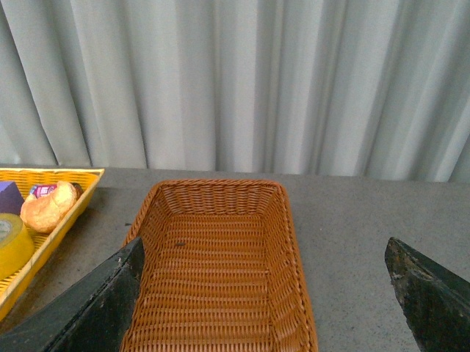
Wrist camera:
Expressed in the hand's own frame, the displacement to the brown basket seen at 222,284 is 0.027 meters to the left, 0.269 meters down and 0.210 meters forward.
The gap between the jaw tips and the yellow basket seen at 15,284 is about 0.397 meters.
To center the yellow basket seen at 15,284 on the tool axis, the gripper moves 0.282 meters to the left and 0.223 meters down.
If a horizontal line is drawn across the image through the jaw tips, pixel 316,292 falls below it.
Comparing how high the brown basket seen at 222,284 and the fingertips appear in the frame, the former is lower.
